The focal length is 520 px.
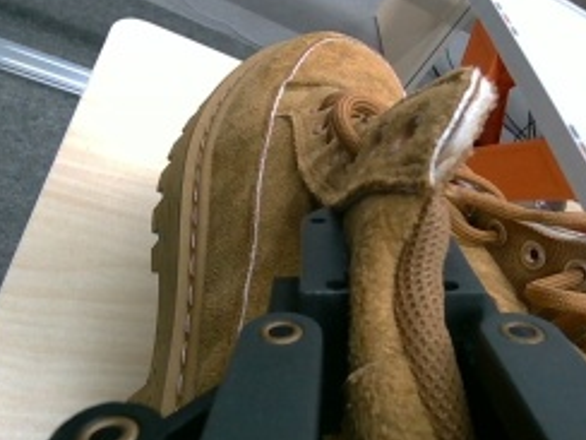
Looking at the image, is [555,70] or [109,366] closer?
[109,366]

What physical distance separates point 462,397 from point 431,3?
1.680m

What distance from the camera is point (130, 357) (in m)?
0.262

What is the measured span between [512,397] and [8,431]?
22.8 cm

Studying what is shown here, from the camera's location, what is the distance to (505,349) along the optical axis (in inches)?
2.51

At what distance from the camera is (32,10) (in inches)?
49.79

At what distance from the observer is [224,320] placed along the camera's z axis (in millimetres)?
133

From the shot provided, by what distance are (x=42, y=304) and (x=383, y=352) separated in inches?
9.05

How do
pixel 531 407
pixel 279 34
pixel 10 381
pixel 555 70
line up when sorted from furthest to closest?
pixel 279 34
pixel 555 70
pixel 10 381
pixel 531 407

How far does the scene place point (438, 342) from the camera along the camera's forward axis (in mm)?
74

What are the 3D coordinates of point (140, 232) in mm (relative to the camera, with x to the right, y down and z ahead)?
(-88, 7, 308)

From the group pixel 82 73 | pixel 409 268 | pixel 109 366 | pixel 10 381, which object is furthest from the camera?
pixel 82 73

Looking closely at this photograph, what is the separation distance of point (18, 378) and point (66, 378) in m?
0.019

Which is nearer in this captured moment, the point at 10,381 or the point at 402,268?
the point at 402,268

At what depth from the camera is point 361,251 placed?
0.287 feet

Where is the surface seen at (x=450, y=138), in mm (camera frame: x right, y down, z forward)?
(28, -15, 92)

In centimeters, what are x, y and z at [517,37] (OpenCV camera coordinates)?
(12.9, -10.5, 29.0)

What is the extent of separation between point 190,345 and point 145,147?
9.23 inches

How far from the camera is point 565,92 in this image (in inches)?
10.62

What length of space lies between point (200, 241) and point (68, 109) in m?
1.134

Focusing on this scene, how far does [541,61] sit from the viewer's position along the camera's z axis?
28.3 centimetres

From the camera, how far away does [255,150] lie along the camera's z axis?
6.16 inches
